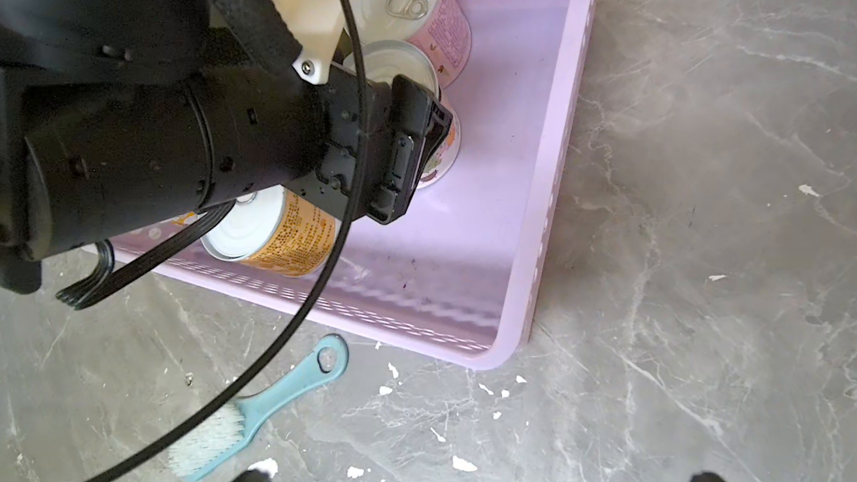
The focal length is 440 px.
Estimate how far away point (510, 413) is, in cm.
27.6
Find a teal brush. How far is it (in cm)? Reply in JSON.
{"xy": [228, 430], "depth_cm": 32.6}
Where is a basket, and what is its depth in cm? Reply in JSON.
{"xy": [433, 286], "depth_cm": 31.1}
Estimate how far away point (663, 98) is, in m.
0.29
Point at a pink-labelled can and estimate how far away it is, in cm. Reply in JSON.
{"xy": [406, 8], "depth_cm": 29.6}
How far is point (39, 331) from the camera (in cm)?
43.9
